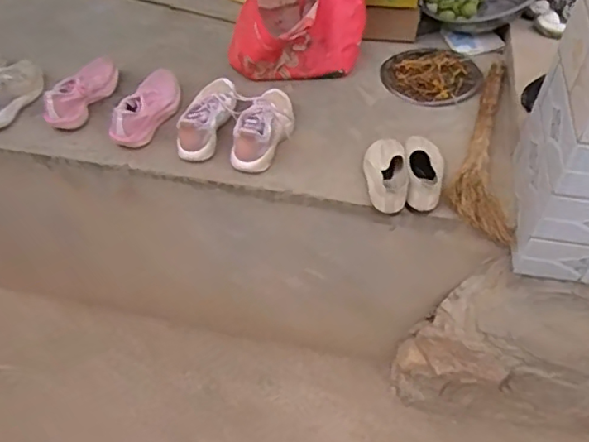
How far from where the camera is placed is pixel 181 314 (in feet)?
5.563

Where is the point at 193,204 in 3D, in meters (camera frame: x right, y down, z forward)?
(-0.247, -0.039, 1.361)

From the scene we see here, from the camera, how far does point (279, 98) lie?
4.603 ft

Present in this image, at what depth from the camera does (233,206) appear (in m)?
1.337

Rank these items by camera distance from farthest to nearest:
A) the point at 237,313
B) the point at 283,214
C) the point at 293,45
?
the point at 237,313
the point at 293,45
the point at 283,214

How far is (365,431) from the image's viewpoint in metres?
1.553

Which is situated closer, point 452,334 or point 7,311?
point 452,334

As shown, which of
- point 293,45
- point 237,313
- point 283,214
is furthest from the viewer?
point 237,313

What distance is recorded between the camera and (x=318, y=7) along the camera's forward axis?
1498 millimetres

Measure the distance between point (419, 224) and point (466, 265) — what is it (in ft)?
0.544

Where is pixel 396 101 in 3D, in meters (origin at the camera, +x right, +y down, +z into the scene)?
(0.255, -0.299, 1.427)

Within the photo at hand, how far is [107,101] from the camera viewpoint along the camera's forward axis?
56.73 inches

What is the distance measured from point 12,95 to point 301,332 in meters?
1.000

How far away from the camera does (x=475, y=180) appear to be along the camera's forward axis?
1236 millimetres

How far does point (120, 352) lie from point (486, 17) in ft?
4.754

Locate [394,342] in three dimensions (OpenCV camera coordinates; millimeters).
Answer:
(271, 330, 1553)

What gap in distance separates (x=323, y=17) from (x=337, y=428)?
110.6cm

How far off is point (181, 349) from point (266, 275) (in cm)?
37.3

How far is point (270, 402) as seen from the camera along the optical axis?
1584 millimetres

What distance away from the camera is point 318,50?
1.516 meters

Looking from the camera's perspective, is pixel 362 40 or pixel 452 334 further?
pixel 362 40

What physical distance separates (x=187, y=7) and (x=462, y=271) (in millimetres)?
1168

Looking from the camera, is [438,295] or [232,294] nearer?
[438,295]
